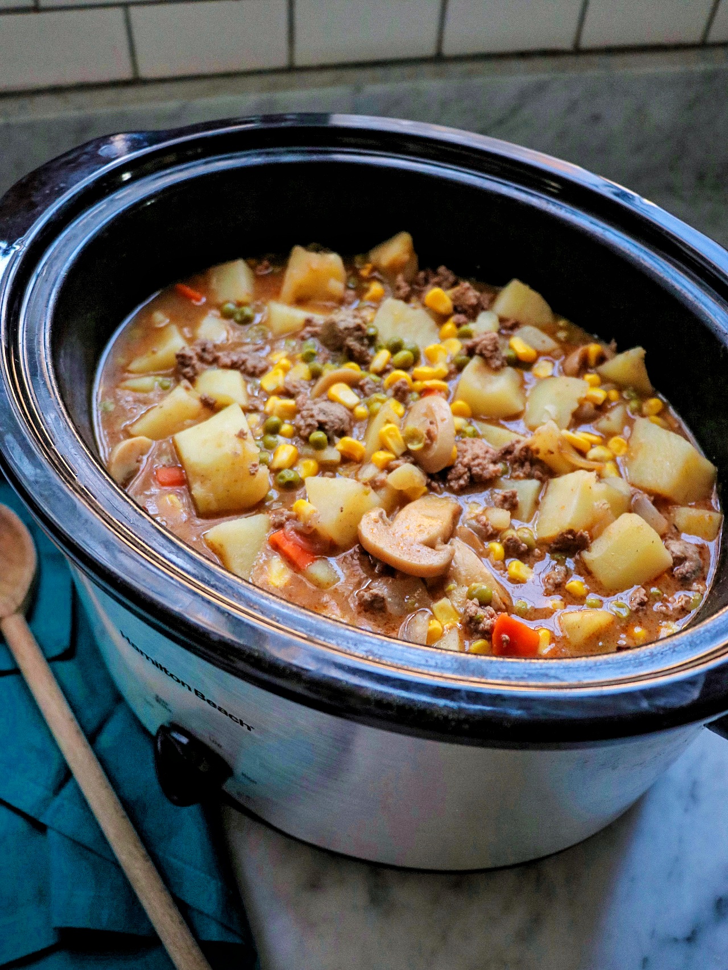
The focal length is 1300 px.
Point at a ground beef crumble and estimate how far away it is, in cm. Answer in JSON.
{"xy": [321, 417], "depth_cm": 54.4}
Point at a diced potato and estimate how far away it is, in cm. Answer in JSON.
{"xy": [222, 463], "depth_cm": 51.3}
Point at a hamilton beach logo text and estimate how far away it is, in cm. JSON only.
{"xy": [185, 684], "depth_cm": 43.4}
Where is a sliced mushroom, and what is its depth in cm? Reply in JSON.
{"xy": [410, 538], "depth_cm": 49.2}
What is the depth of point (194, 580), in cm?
40.1
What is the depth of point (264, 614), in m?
0.40
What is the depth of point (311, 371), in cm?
57.5
